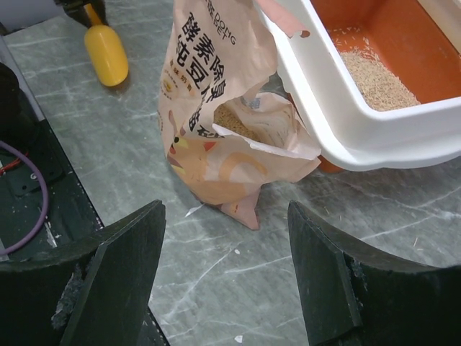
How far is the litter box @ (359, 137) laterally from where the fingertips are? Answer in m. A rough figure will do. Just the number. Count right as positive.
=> 0.15
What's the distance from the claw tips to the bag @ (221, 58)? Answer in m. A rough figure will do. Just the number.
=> 0.18
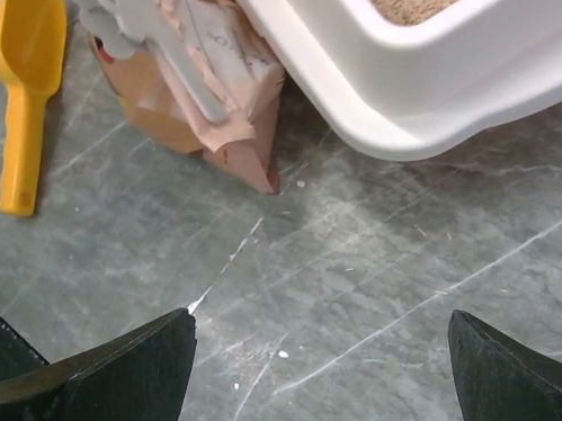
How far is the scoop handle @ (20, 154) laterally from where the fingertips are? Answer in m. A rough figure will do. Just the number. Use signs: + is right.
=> -0.27
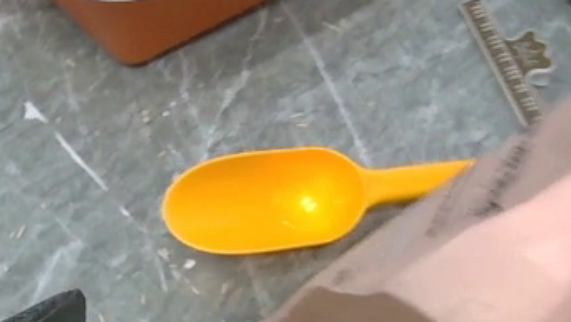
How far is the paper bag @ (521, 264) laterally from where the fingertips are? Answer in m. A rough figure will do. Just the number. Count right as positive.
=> 0.04
